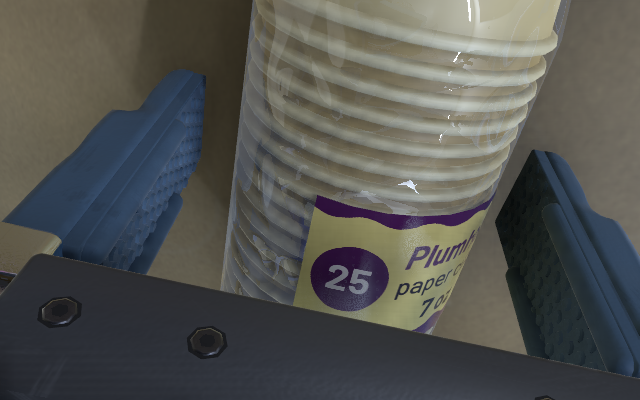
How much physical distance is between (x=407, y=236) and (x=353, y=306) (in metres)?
0.024

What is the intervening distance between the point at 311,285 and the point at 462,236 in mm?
38

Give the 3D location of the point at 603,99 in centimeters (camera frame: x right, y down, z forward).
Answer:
(8.3, -2.9, 14.9)

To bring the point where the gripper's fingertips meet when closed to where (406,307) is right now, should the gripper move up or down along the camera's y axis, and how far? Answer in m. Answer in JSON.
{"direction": "down", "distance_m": 0.041}

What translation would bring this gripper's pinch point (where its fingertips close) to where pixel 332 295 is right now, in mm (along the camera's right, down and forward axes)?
(-9, 37, -29)

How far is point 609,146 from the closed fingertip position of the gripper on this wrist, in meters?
0.076

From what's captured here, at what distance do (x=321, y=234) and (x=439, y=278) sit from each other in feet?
0.114

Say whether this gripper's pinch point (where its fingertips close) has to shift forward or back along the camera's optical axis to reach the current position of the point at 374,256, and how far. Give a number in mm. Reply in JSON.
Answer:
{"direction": "back", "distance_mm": 37}

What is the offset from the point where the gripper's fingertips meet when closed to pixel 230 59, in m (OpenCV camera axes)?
(-0.044, -0.036, 0.029)

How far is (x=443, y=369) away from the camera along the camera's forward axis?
0.212 ft

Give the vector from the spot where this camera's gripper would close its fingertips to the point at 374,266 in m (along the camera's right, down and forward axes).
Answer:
(0.001, 0.030, -0.035)

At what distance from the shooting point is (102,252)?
85mm

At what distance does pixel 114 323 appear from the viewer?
2.39 inches

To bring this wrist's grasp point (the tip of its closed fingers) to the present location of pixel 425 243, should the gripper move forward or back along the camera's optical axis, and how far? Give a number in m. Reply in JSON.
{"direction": "back", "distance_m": 0.036}

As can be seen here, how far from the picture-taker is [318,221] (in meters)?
0.114

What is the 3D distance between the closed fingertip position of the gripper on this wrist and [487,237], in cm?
6.3

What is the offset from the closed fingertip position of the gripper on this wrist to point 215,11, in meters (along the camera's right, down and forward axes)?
(-0.048, -0.051, 0.022)

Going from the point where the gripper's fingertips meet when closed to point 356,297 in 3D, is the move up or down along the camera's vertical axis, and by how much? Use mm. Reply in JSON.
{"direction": "down", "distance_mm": 38}

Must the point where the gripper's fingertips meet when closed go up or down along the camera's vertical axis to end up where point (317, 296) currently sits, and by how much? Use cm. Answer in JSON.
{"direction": "down", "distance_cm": 3.8}

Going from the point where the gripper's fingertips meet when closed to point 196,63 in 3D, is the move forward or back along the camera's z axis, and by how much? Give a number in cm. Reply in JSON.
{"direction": "forward", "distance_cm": 3.4}
